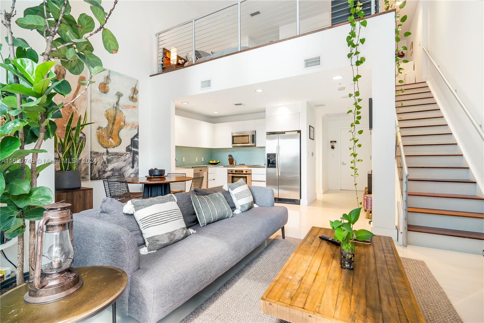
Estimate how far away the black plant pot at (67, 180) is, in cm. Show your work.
Edge pixels: (54, 180), (81, 180)
Actual size across the line of sight ~ 34.1 cm
Apparent size = 81 - 54 = 27 px
Focal length ~ 230 px
Depth = focal length * actual size / apparent size = 230 * 34.1 / 27 = 290.5 cm
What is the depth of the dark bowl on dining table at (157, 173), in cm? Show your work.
Edge pixels: (148, 172), (165, 172)
Actual size across the line of sight ~ 26.2 cm
Apparent size = 165 - 148 = 17 px
Depth = focal length * actual size / apparent size = 230 * 26.2 / 17 = 354.5 cm
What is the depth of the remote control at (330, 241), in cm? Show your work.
Edge pixels: (319, 236), (340, 244)
Actual size across the line of sight ~ 19.2 cm
Apparent size = sqrt((340 - 319)**2 + (244 - 236)**2) = 22 px
Depth = focal length * actual size / apparent size = 230 * 19.2 / 22 = 200.7 cm
